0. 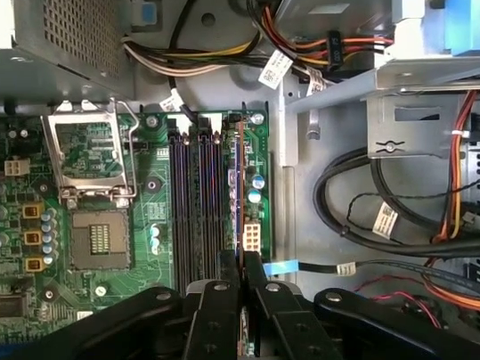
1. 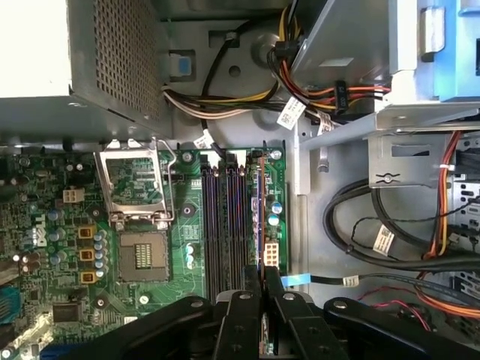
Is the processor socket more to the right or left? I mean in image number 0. left
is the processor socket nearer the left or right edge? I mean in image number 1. left
